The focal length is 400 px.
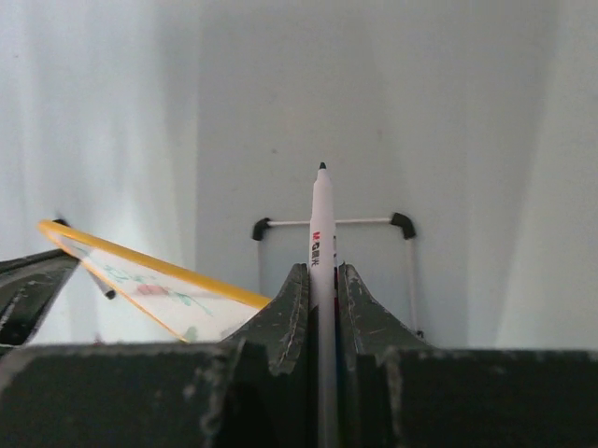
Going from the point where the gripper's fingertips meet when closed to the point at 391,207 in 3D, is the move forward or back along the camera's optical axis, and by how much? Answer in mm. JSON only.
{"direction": "forward", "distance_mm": 182}

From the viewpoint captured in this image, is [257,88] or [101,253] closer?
[101,253]

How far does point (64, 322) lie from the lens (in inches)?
22.87

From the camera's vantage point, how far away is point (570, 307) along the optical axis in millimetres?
270

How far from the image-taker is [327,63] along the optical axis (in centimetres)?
35.0

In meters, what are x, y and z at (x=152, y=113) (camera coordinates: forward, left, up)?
(0.462, 0.163, 0.124)

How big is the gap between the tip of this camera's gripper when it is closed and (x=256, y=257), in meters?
0.26

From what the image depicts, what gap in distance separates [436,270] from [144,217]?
1.110 feet

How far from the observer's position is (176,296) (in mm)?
267

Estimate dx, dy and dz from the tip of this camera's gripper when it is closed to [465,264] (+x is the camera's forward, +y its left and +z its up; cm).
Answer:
(15.5, -12.0, -1.4)

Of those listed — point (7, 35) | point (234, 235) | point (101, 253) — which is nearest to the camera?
point (101, 253)

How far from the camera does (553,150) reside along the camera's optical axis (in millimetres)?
268

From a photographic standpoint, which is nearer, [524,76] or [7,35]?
[524,76]

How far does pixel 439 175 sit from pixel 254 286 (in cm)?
21.1

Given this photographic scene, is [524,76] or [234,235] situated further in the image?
[234,235]

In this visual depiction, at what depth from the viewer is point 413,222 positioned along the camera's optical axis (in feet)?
1.06

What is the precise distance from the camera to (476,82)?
290 millimetres

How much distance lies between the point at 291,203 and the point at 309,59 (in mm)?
130

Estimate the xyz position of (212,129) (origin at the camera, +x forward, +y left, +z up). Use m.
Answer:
(0.421, 0.088, 0.097)

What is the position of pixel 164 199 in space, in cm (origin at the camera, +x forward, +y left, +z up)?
(46.4, 15.0, 2.8)

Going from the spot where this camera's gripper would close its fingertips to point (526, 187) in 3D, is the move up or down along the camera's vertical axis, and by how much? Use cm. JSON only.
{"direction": "up", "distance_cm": 4.5}

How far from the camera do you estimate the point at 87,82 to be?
515 millimetres

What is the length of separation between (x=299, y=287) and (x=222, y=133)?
0.33 meters

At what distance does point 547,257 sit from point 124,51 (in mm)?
484

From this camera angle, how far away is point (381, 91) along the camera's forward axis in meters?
0.33

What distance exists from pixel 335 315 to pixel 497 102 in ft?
0.85

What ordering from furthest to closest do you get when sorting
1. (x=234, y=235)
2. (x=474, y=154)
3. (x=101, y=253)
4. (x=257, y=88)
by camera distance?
(x=234, y=235) → (x=257, y=88) → (x=474, y=154) → (x=101, y=253)
